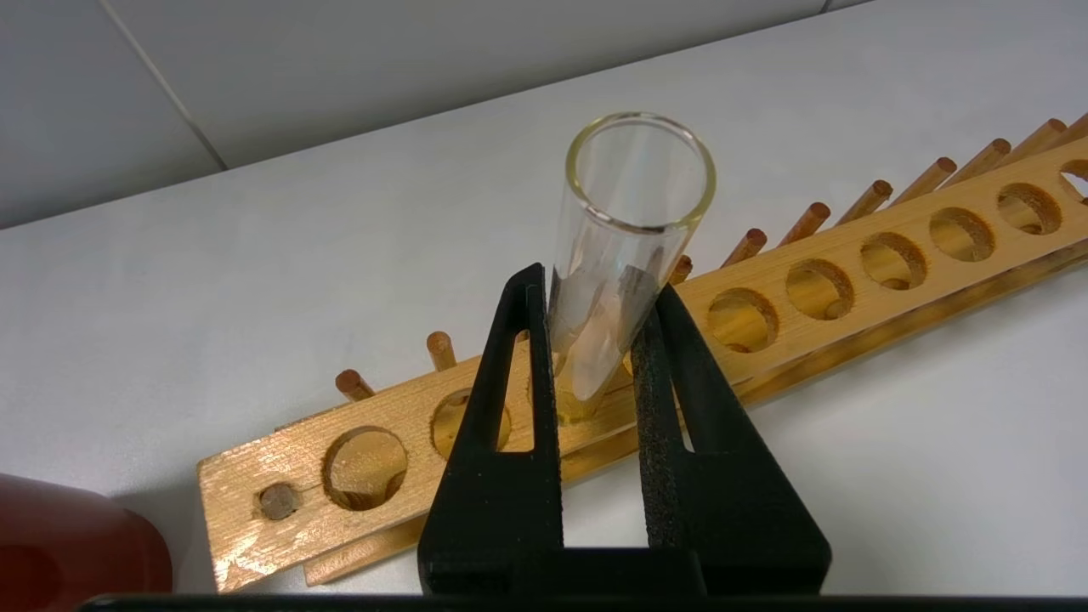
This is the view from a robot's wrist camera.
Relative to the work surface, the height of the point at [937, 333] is 0 cm.
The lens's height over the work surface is 24 cm.
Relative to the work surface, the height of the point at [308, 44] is 6 cm.
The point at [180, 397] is 0 cm above the work surface.
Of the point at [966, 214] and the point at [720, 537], the point at [966, 214] is lower.
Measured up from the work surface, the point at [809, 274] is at 8 cm.
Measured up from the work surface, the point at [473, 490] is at 16 cm.
